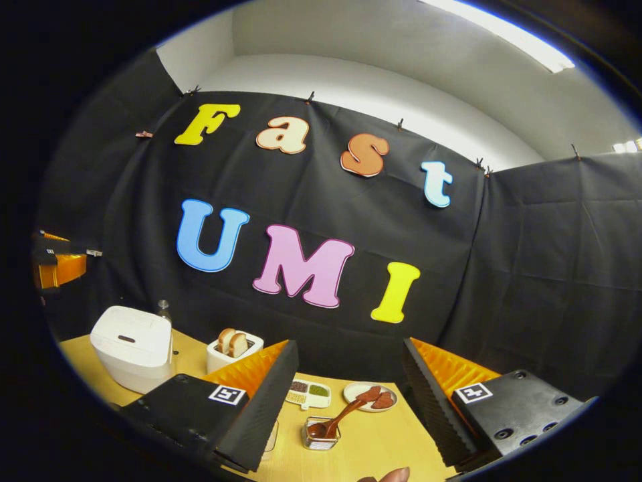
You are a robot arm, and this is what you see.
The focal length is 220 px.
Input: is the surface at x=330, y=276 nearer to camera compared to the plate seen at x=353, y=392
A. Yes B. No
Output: B
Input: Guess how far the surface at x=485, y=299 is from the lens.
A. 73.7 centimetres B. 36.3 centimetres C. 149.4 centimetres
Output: A
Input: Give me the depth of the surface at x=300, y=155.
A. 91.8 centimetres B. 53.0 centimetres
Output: A
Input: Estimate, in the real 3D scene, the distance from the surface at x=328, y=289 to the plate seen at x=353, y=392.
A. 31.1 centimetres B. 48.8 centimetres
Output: B
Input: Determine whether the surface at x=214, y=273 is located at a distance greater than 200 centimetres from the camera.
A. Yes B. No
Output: B
